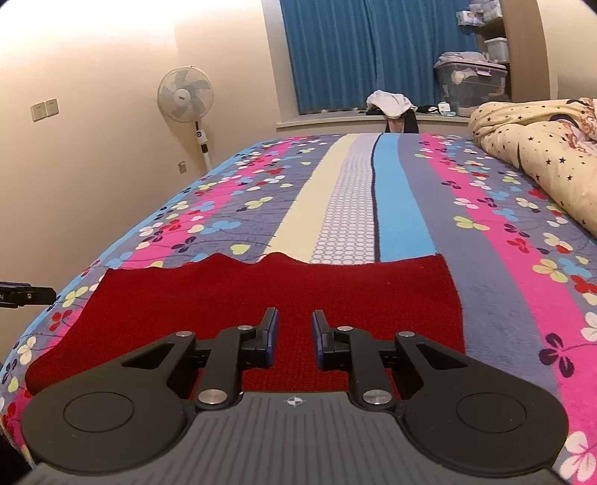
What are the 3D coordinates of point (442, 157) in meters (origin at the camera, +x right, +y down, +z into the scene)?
(0.577, -0.365, 0.948)

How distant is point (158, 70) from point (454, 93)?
7.358ft

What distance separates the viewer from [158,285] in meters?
0.381

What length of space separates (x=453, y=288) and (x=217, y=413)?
0.297 m

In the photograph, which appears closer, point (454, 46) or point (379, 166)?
point (379, 166)

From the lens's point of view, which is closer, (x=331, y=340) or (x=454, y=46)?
(x=331, y=340)

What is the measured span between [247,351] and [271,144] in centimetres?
146.5

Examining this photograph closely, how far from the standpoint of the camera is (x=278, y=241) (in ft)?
1.686

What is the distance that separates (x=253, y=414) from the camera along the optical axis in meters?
0.051

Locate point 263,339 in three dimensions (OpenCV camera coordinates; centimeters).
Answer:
(-1.2, 3.2, 9.6)

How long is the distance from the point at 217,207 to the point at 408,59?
2310 millimetres

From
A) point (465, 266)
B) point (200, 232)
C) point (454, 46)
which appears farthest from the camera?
point (454, 46)

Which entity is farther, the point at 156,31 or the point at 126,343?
the point at 156,31

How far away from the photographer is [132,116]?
1.464 m

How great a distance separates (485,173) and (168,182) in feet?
6.451

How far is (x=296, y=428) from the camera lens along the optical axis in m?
0.048

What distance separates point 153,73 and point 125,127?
522 mm

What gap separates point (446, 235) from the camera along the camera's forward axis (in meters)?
0.455

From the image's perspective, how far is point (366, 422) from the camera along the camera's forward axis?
0.159ft

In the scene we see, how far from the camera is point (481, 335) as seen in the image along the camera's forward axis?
0.258m

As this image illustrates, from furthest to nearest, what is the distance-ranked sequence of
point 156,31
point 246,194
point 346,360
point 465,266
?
point 156,31, point 246,194, point 465,266, point 346,360

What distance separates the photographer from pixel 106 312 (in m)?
0.338

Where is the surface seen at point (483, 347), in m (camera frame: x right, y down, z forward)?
(0.207, 0.106, 0.244)
